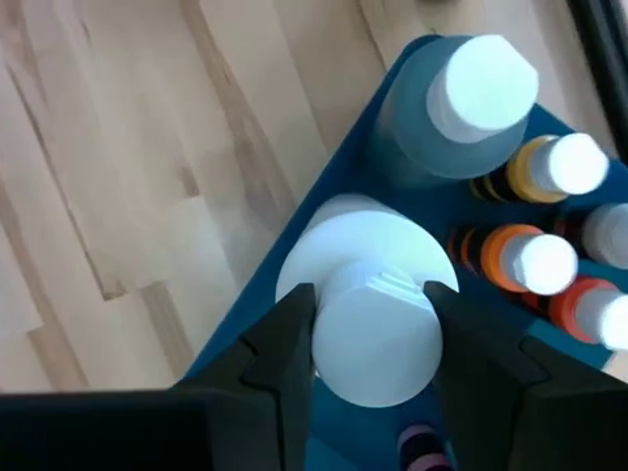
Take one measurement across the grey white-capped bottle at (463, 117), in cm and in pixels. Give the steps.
Actual size ≈ 4.7 cm
Opposite edges: (390, 90), (520, 138)
Size in pixels = √((520 − 390)² + (138 − 90)²) = 139 px
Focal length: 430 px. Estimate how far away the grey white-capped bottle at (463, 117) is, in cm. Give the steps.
Depth = focal length × actual size ÷ size in pixels = 430 × 4.7 ÷ 139 = 14.5 cm
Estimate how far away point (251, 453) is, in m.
0.049
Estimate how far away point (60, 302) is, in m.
0.284
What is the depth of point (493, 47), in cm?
12.0
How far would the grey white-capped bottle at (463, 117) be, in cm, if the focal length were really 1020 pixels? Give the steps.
Depth = focal length × actual size ÷ size in pixels = 1020 × 4.7 ÷ 139 = 34.5 cm
